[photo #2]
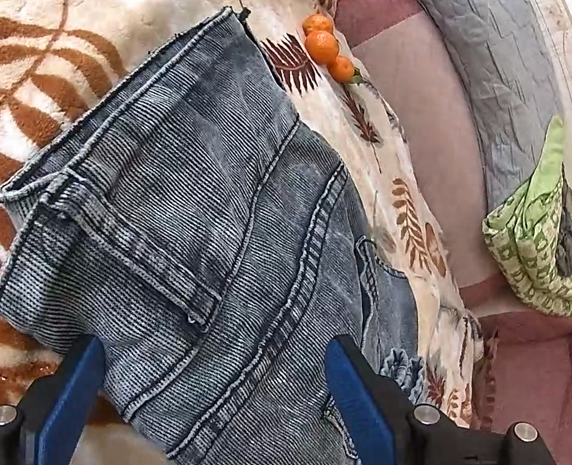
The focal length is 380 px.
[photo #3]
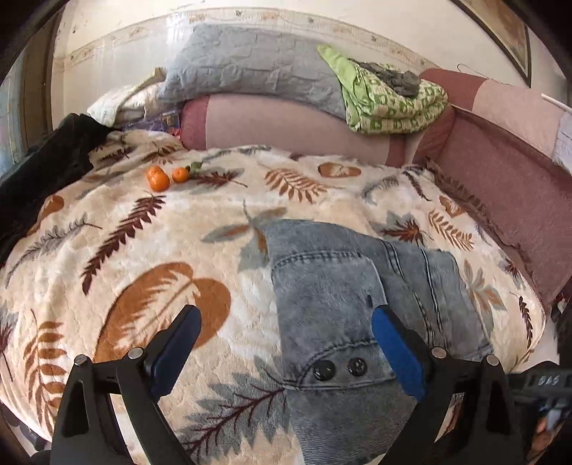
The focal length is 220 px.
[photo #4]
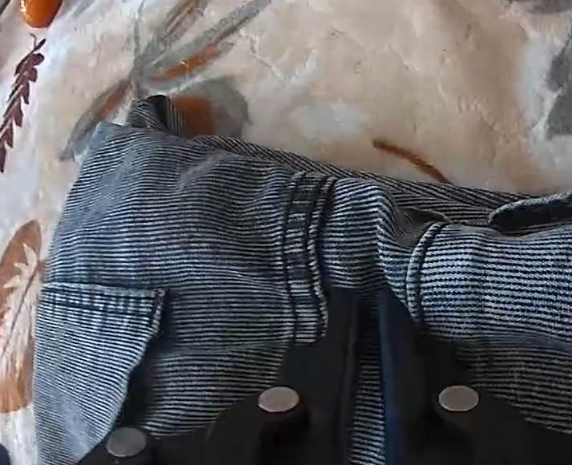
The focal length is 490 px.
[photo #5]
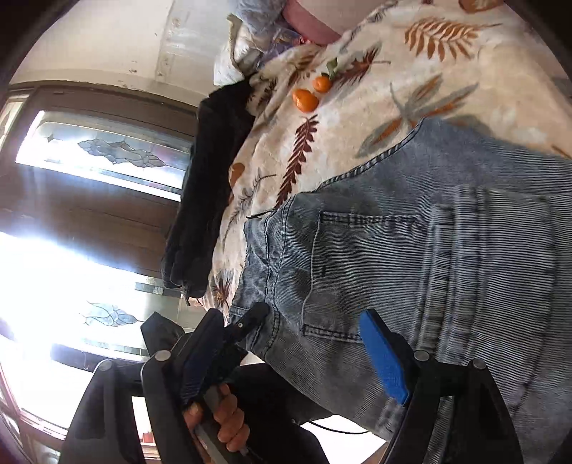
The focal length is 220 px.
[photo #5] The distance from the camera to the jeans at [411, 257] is 15 cm.
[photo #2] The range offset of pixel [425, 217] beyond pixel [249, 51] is 50 cm.
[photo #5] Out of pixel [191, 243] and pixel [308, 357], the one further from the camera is pixel [191, 243].
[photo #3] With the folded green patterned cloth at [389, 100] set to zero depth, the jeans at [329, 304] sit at -32 cm.
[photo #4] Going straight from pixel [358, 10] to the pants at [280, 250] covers 10 cm.
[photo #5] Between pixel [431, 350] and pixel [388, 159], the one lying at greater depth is pixel [388, 159].
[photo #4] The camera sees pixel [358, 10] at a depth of 17 cm.
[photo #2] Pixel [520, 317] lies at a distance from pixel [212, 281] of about 103 cm.
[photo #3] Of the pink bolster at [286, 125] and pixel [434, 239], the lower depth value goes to pixel [434, 239].
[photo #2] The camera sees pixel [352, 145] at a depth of 39 cm.
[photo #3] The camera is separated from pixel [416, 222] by 38 cm.
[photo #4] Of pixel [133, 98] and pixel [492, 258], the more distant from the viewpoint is pixel [133, 98].
